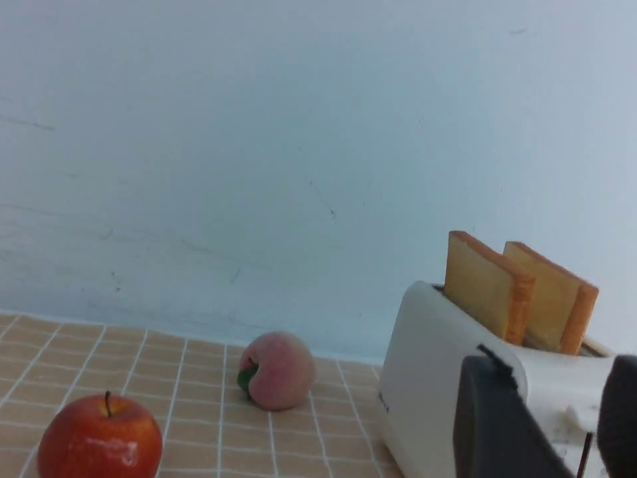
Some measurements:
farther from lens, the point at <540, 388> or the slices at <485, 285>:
slices at <485, 285>
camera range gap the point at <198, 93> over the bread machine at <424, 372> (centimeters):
18
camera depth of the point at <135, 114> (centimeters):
64
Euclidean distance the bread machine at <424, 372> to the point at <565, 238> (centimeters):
39
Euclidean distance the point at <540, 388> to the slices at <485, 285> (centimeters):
10
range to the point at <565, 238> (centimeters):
76
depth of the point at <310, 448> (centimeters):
53
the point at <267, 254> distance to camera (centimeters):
70
